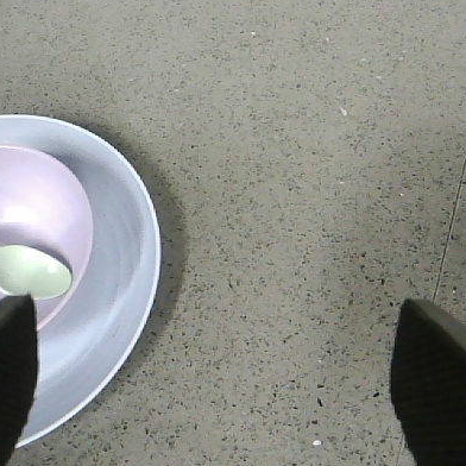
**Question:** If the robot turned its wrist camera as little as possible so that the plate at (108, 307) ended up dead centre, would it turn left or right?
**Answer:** left

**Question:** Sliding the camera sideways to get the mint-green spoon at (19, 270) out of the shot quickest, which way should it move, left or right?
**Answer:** right

